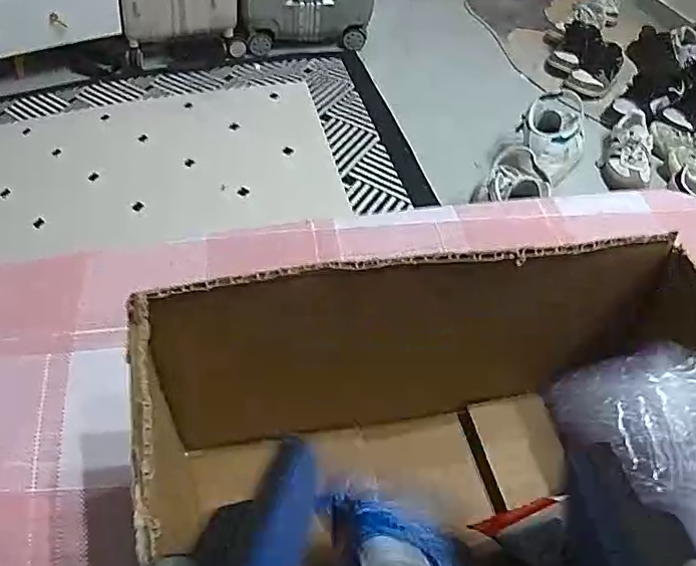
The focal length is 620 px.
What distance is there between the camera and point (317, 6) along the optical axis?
1.666m

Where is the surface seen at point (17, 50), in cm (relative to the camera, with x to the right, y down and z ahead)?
(-100.6, -68.3, 156.9)

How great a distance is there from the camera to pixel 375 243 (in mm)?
404

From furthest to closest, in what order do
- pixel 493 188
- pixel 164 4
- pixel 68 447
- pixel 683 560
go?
pixel 164 4 → pixel 493 188 → pixel 68 447 → pixel 683 560

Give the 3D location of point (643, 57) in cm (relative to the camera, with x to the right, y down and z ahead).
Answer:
(101.1, -81.0, 190.2)

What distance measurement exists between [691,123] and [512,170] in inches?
30.05

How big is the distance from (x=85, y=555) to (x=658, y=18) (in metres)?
2.931

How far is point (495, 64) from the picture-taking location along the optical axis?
1.947 meters

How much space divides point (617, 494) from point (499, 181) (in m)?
1.239

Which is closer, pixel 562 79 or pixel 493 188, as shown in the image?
pixel 493 188

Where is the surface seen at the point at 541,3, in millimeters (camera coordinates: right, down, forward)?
(826, -1267, 2488)

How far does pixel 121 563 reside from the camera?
249mm

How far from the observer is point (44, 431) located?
29.7 cm

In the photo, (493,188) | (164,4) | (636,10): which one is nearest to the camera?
(493,188)

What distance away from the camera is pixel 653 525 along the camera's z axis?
0.076 metres

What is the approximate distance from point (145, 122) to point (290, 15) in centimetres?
50.8

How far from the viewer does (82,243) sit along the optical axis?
48.68 inches

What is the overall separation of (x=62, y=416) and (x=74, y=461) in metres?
0.029

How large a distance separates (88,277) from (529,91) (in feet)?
5.654

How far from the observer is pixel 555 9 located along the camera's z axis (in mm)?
2439

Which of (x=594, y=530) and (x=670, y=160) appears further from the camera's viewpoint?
(x=670, y=160)

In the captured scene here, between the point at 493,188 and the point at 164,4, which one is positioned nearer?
the point at 493,188

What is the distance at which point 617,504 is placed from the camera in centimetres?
8.2
